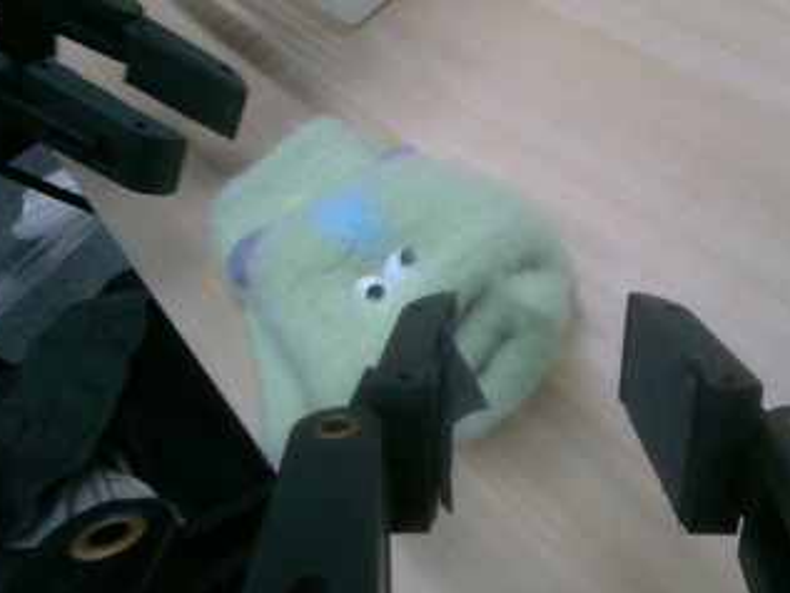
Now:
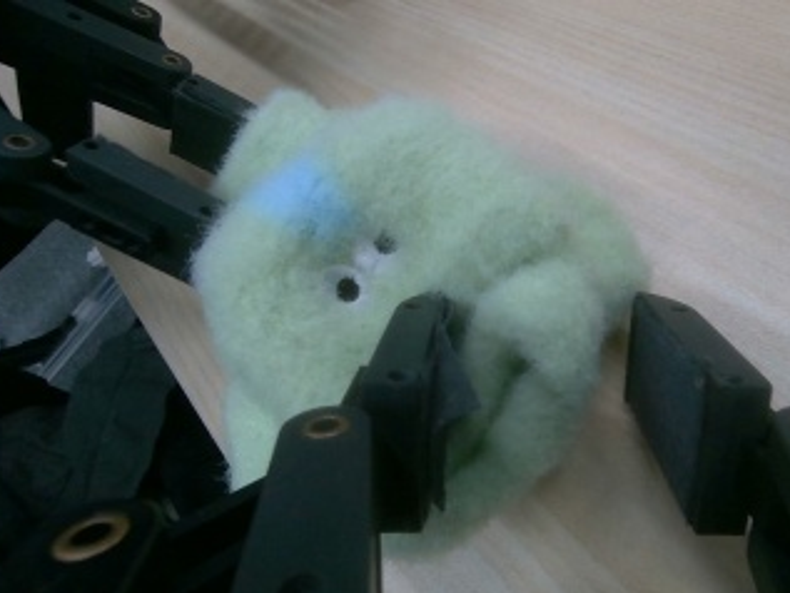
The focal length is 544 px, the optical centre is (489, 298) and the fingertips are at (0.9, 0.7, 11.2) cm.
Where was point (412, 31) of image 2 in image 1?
[400, 65]
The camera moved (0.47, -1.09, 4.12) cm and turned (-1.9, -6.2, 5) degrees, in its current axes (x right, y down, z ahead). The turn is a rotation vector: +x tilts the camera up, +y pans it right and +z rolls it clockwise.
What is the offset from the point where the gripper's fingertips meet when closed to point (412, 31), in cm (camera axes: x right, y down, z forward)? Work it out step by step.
In image 1: (400, 65)
Lens distortion: small
Without the rotation = (400, 65) rotated by (1.9, 6.2, -5) degrees = (438, 53)
Parallax in x = 438 - 412 = 26 px
Pixels from centre = 438 - 489 = -51 px
Depth = (focal length * move right - pixels from centre * move ahead) / parallax = (544 * 0.47 - (-51) * 4.12) / 26 = (255.68 - (-210.12)) / 26 = 465.8 / 26 = 17.9 cm
Right of the camera = (x - centre x) * depth / focal length = (412 - 489) * 17.9 / 544 = -2.5 cm
Down from the camera = (y - centre y) * depth / focal length = (31 - 298) * 17.9 / 544 = -8.8 cm
From the fingertips = (right, down, depth) - fingertips = (-2.5, -8.8, 17.9) - (0.9, 0.7, 11.2) = (-3.4, -9.5, 6.7) cm
Between the fingers? no
